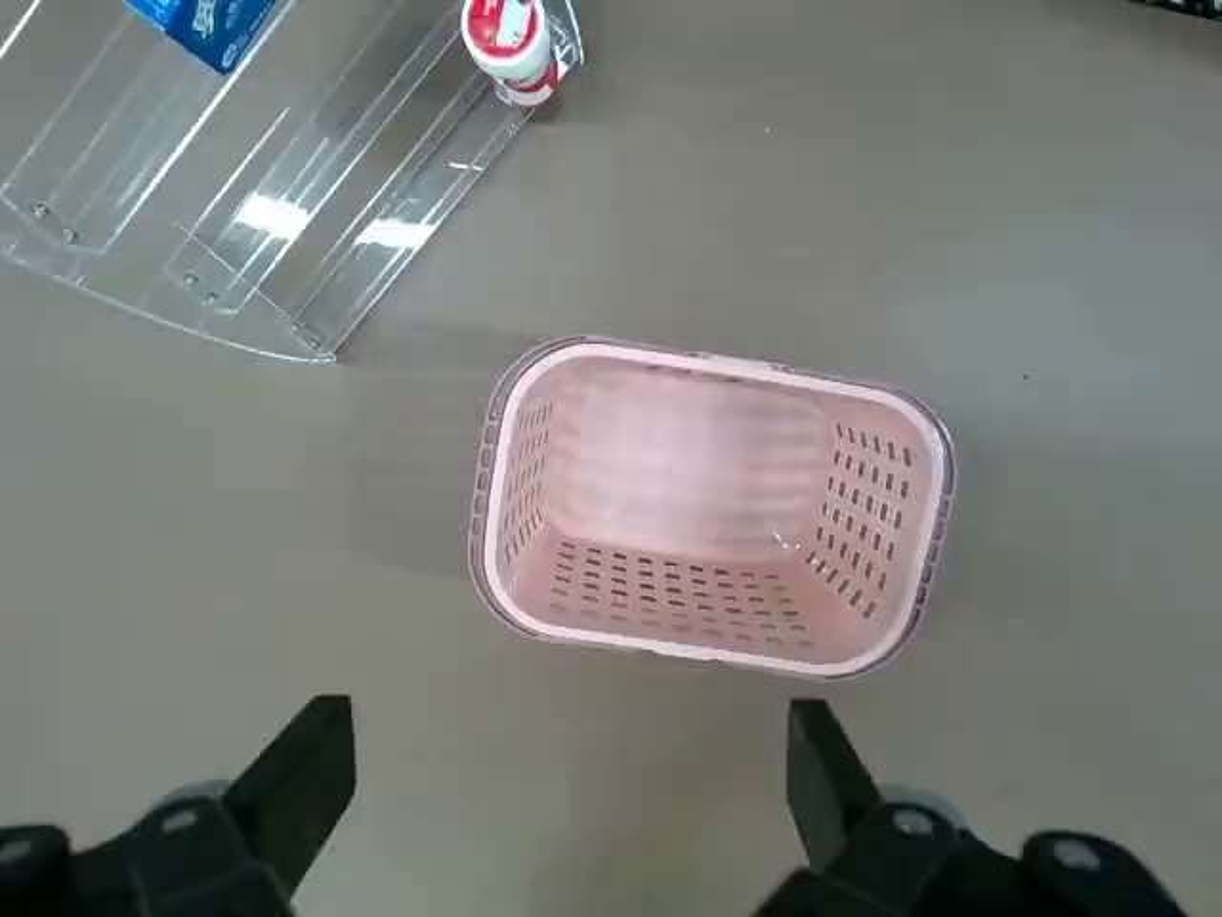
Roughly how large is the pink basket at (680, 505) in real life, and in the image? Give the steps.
Physical size ≈ 29.9 cm
Edge pixels: (477, 476), (941, 541)
Size in the image = sqrt((941 - 477)^2 + (541 - 476)^2) = 469 px
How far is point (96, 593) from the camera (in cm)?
65.4
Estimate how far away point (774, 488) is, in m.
0.642
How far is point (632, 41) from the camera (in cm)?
57.8
